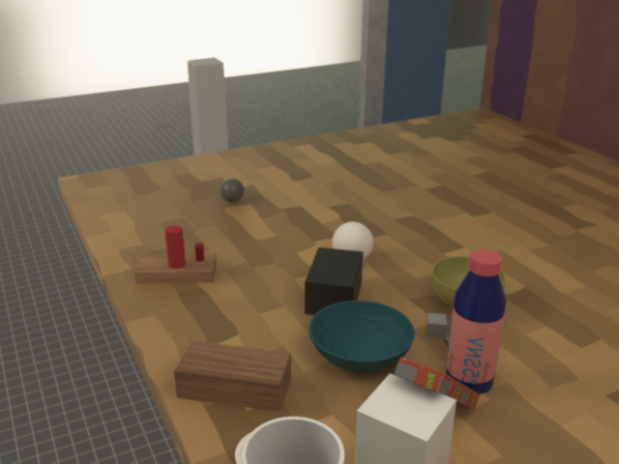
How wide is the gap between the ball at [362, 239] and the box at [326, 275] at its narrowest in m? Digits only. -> 0.029
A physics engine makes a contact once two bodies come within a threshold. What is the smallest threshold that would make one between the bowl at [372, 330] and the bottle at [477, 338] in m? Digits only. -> 0.037
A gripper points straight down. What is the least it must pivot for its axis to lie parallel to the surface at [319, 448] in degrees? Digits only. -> 0
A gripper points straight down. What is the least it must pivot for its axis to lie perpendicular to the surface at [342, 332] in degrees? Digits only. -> 38
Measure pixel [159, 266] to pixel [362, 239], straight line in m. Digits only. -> 0.273
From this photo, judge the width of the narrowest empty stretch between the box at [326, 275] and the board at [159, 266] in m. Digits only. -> 0.133
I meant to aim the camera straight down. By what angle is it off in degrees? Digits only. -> 63
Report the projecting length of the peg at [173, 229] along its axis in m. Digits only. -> 0.052
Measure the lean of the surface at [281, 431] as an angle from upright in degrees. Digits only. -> 0
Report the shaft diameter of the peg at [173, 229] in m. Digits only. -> 0.023
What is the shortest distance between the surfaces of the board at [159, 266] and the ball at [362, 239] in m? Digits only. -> 0.161
